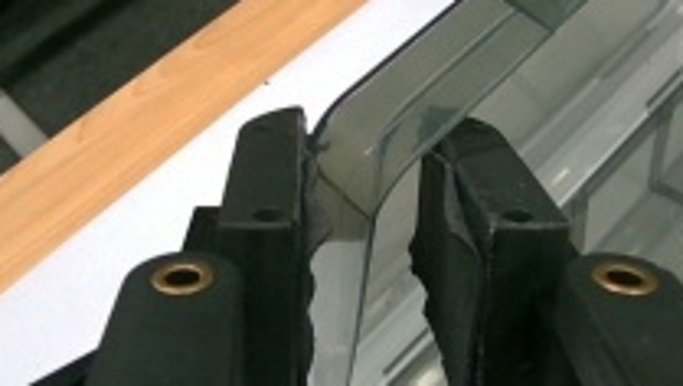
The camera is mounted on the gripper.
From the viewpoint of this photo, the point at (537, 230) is 0.08 m away.
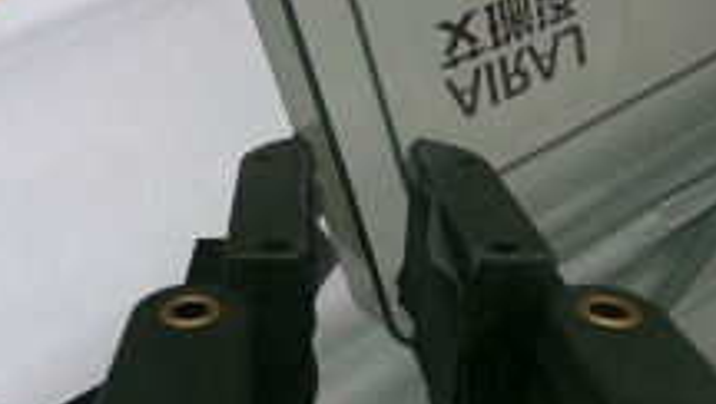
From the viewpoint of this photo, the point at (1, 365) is 0.14 m away.
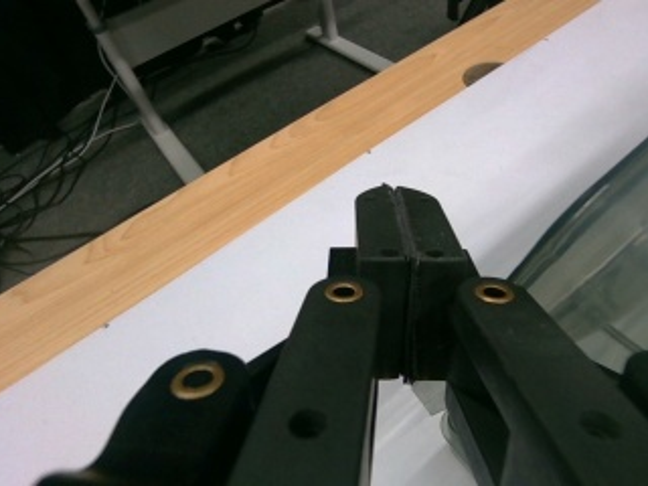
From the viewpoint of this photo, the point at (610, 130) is 0.28 m away.
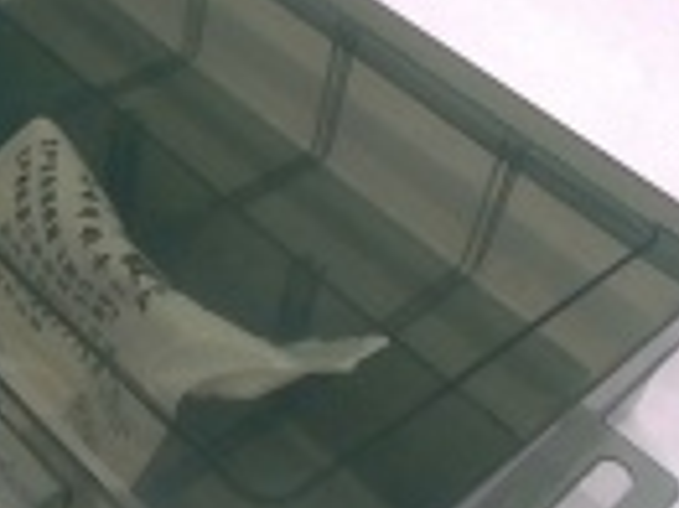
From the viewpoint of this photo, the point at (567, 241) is 0.23 m away.
